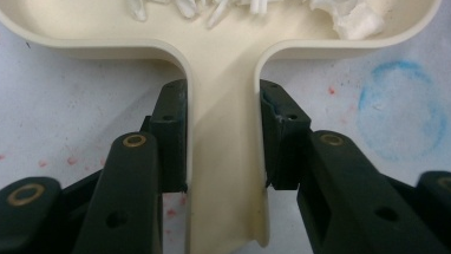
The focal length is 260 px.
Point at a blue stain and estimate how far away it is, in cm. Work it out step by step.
Location: (402, 117)
Edge pixels: (379, 65), (416, 157)
Span in pixels = √((416 - 379)² + (157 - 65)²) = 99 px
True span ≈ 4.8 cm
Depth = focal length × true span / span in pixels = 260 × 4.8 / 99 = 12.6 cm
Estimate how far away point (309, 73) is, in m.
0.124
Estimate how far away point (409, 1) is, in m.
0.107
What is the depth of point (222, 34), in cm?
10.8
